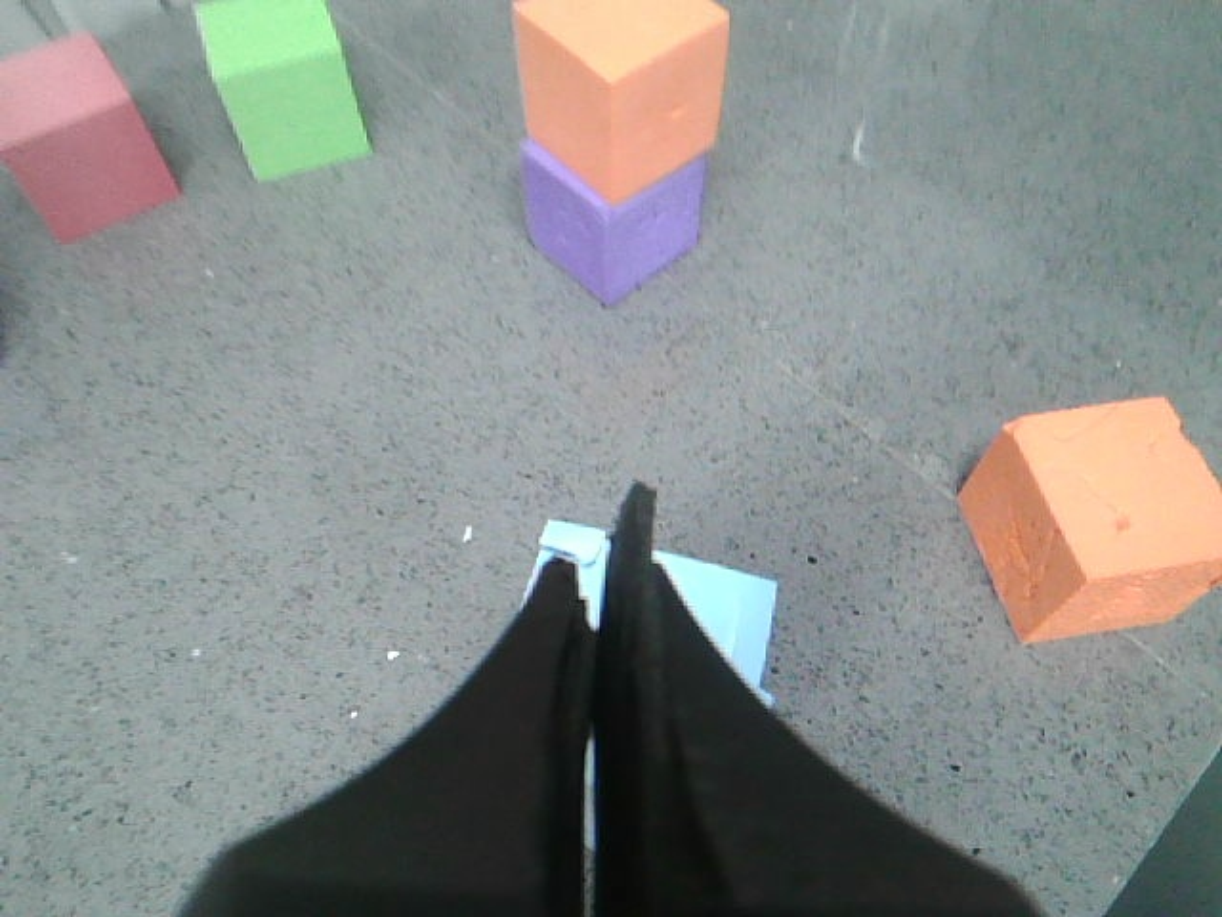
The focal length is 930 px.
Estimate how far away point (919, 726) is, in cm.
33.2
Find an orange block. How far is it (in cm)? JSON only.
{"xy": [621, 75], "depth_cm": 33.8}
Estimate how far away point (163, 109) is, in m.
0.513
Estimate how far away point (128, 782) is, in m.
0.324
